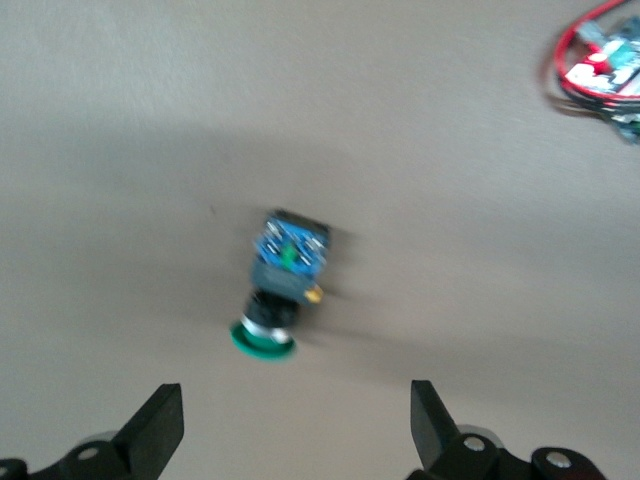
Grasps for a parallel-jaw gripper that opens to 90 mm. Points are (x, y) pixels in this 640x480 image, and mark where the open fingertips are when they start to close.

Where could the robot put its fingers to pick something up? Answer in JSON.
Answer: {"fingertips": [[238, 263], [337, 298]]}

